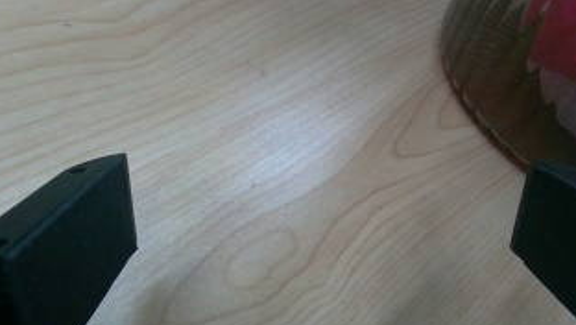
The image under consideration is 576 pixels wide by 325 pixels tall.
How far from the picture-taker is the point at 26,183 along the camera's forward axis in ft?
0.39

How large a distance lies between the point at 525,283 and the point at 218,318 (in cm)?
9.6

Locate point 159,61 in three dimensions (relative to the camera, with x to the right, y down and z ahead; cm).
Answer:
(-5.1, -4.0, 15.9)

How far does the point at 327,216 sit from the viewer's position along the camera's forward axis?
13.0cm

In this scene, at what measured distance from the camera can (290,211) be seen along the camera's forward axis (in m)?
0.13

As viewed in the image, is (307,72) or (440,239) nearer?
(440,239)

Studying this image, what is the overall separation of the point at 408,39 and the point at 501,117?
6.3 cm

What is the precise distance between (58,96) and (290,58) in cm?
9.1

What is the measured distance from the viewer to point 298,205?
0.13 meters

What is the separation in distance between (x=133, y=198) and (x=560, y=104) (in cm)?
14.7

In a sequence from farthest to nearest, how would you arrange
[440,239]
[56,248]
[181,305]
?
1. [440,239]
2. [181,305]
3. [56,248]

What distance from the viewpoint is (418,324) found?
11.4 centimetres

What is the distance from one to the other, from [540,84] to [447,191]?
0.05m

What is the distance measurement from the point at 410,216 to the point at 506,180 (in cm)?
4.7

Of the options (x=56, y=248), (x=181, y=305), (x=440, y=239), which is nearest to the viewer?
(x=56, y=248)

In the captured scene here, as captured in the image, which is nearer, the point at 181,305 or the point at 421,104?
the point at 181,305

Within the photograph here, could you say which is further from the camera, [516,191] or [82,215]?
[516,191]

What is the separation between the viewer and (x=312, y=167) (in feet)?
0.46

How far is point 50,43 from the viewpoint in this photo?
0.509 feet

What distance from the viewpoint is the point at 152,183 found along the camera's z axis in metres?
0.13

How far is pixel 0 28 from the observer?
155 mm

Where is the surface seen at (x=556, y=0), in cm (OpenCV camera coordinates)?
(8.9, -5.4, 13.2)

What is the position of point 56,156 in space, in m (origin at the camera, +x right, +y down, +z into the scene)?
(-0.074, -0.002, 0.126)
